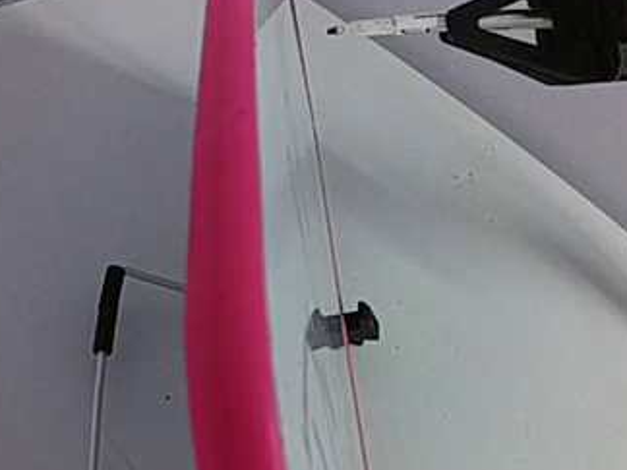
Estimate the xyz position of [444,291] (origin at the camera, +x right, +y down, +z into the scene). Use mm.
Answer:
(100, 43, 495)

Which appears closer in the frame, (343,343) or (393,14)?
(343,343)

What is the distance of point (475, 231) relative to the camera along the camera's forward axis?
570 millimetres

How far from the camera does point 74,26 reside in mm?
545

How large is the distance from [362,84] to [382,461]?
420 mm

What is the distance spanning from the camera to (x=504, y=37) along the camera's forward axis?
31.1 cm

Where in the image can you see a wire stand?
(101, 401)

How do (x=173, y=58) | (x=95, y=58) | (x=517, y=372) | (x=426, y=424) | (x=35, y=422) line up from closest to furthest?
1. (x=35, y=422)
2. (x=426, y=424)
3. (x=517, y=372)
4. (x=95, y=58)
5. (x=173, y=58)

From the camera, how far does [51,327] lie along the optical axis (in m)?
0.342

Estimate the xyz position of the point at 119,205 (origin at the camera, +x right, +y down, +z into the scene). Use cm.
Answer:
(-12.9, -2.0, 42.4)

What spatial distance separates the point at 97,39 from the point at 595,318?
1.675ft

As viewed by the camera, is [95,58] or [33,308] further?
[95,58]

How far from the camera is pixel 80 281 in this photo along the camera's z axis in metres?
0.371

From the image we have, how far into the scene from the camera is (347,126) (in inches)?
23.47

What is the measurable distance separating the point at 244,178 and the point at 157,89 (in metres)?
0.501

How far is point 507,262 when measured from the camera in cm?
55.7

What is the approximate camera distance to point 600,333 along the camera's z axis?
548 mm

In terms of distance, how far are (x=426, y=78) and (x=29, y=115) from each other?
1.514ft

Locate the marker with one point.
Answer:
(384, 26)
